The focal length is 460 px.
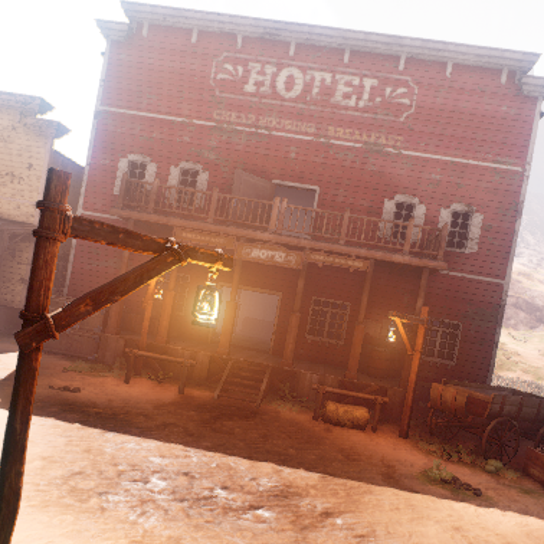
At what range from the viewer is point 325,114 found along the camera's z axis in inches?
684

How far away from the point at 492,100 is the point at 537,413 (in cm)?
1138

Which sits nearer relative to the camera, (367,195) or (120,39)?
(367,195)

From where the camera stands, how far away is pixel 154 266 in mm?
3938

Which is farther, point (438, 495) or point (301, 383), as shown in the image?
point (301, 383)

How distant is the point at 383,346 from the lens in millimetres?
16219

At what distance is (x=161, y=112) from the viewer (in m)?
18.2

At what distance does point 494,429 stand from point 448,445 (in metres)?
1.10

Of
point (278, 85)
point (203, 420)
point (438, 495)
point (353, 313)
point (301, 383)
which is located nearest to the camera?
point (438, 495)

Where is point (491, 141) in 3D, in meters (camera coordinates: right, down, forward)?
(7.81, -4.55, 16.53)

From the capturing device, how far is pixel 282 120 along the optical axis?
57.6 ft

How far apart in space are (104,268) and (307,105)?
31.7 ft

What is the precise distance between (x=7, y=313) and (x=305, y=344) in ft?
35.8

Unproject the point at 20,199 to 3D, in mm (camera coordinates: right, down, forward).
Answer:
(-9521, -2677, 18389)

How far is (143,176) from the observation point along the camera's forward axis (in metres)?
22.2

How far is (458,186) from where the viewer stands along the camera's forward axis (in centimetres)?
1651

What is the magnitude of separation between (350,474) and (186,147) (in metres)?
13.8

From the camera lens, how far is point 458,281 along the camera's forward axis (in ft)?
52.9

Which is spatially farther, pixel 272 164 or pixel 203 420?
pixel 272 164

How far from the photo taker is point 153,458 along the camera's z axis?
7108mm

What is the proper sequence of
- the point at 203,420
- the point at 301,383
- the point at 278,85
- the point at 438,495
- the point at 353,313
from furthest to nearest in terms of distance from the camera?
the point at 278,85 > the point at 353,313 > the point at 301,383 > the point at 203,420 > the point at 438,495

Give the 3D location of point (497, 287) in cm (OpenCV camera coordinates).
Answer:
(799, 57, 1596)

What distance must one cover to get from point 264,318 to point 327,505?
2221 cm
